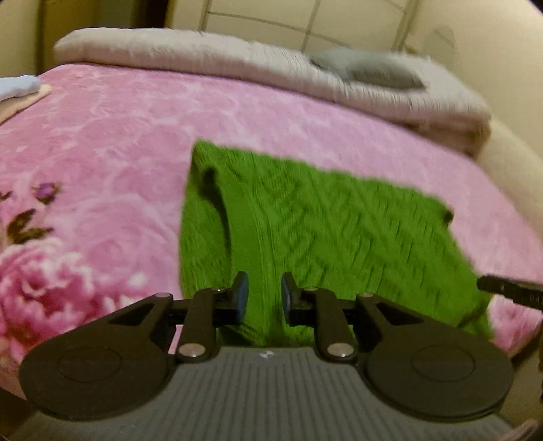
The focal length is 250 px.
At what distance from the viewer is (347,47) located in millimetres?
1902

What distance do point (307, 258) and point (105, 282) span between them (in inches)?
7.06

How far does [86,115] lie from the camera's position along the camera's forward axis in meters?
0.391

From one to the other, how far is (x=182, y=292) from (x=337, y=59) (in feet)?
3.396

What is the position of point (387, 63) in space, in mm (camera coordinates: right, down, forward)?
(503, -630, 813)

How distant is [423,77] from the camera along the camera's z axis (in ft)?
2.794

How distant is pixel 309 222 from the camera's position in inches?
10.11

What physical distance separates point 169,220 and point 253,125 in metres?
0.334

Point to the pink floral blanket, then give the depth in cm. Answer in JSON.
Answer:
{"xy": [102, 142], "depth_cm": 32.8}

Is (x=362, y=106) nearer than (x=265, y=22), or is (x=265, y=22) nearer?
(x=362, y=106)

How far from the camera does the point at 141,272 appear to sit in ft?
0.629

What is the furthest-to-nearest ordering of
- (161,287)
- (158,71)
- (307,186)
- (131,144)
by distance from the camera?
1. (158,71)
2. (131,144)
3. (307,186)
4. (161,287)

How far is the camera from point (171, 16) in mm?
1548

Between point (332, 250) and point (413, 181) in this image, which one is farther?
point (413, 181)

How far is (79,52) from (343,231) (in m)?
1.092

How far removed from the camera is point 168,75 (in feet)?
2.170

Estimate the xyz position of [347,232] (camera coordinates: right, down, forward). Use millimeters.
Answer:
(87, 18, 259)

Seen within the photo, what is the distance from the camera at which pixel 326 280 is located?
21.0 cm
